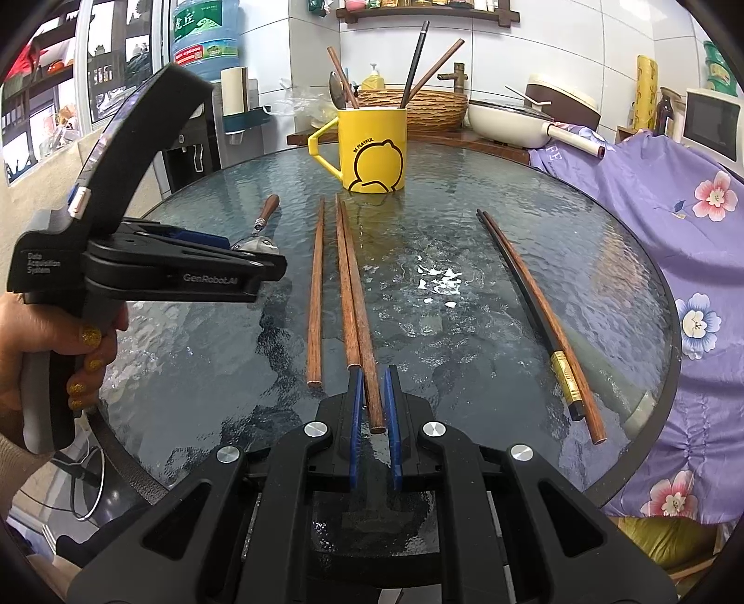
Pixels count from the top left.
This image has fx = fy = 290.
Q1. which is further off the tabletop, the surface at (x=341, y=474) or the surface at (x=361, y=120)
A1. The surface at (x=361, y=120)

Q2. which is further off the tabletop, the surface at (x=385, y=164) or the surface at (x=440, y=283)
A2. The surface at (x=385, y=164)

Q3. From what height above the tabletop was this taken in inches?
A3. About 4.7 inches

